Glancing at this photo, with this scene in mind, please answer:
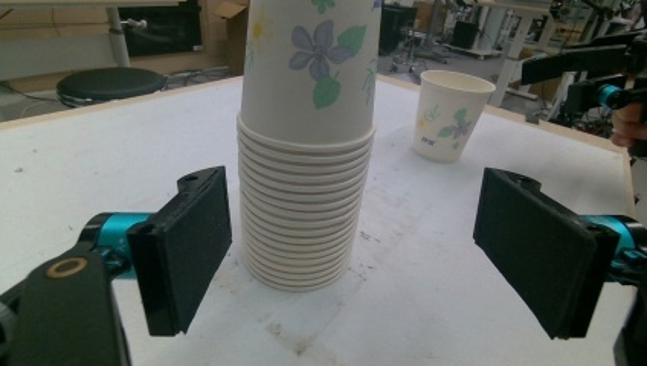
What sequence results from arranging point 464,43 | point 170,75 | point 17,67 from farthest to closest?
point 464,43, point 170,75, point 17,67

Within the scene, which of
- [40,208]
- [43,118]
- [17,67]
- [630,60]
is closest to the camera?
[40,208]

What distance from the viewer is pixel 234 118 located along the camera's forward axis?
15.66 inches

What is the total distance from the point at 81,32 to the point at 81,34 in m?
0.019

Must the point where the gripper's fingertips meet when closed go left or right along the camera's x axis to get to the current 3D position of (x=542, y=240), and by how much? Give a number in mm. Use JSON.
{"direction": "right", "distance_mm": 41}

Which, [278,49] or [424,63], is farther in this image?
[424,63]

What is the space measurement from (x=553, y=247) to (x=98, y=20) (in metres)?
2.182

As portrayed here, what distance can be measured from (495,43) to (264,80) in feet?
15.841

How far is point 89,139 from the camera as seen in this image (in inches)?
12.67

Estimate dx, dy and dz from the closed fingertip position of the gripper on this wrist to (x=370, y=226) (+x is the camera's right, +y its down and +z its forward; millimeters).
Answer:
(26, 26, 139)

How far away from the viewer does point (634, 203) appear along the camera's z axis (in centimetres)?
33.0

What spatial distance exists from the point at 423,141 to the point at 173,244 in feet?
1.050

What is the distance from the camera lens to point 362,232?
0.246 m

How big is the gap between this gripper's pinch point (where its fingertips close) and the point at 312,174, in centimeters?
4.5

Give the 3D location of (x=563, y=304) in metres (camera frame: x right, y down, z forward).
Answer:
(0.051, 0.026, 0.070)

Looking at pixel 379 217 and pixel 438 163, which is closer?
pixel 379 217

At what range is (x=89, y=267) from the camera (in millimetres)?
63

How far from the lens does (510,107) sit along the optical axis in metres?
2.664

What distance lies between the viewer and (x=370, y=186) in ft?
0.983

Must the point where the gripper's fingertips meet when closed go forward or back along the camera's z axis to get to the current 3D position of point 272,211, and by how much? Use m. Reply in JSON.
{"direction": "forward", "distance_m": 0.056}

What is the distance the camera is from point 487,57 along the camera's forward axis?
14.028 ft

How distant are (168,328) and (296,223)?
100 mm

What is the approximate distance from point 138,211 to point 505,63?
2707mm

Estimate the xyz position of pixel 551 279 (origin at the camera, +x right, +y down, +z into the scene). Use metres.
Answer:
(0.051, 0.022, 0.073)

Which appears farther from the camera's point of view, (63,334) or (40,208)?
(40,208)

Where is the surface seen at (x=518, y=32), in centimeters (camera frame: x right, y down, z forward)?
(131.5, -101.5, 222.3)

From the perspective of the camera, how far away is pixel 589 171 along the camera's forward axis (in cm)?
38.0
